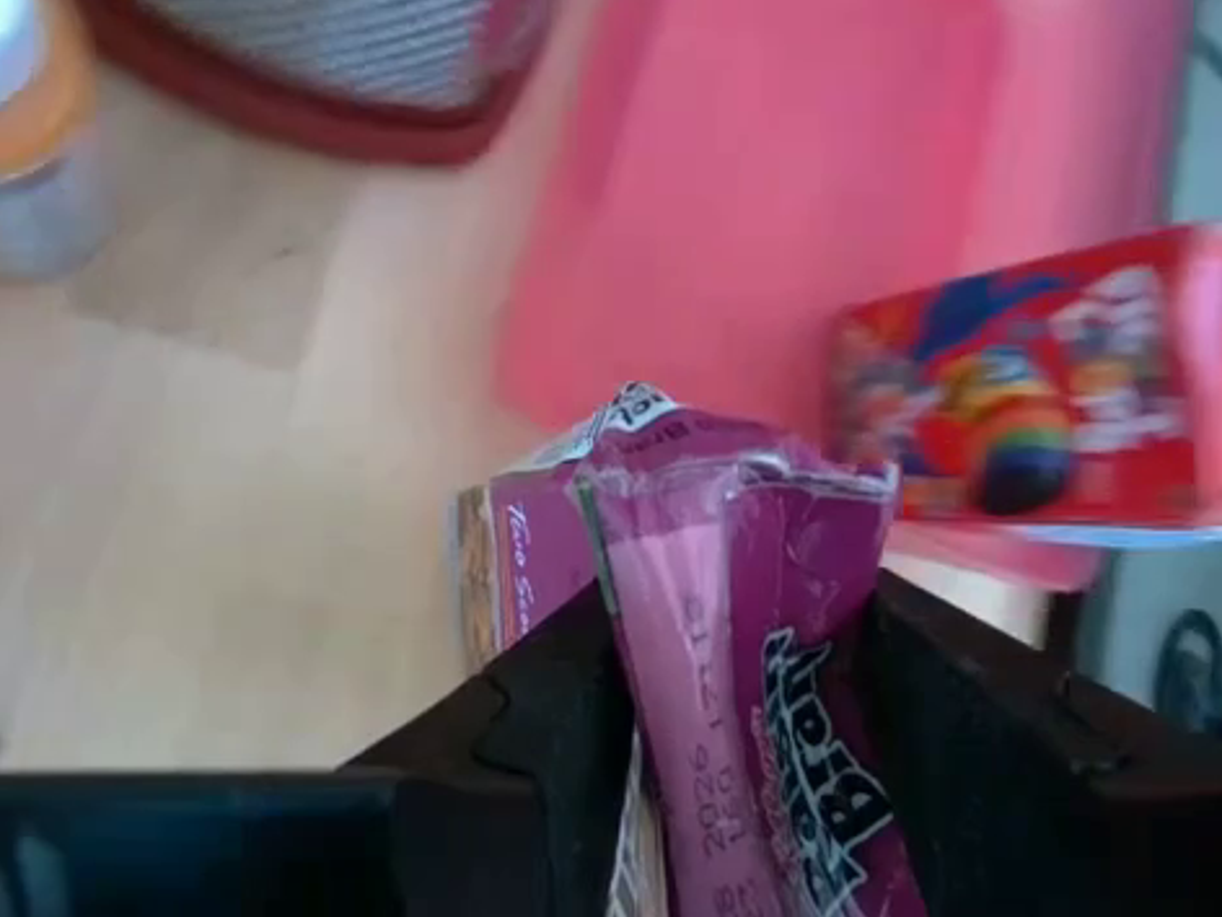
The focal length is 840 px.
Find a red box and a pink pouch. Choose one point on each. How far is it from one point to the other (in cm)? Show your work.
Red box: pixel (1070, 376), depth ≈ 22.1 cm
Pink pouch: pixel (731, 687), depth ≈ 8.0 cm
Difference across the image ≈ 11.2 cm
Depth difference = 22.1 − 8.0 = 14.1 cm
Total distance = √(difference across the image² + depth difference²) = √(11.2² + 14.1²) = 18.0 cm
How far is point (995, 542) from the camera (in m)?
0.251
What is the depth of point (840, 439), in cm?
28.8
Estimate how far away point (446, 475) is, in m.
0.221
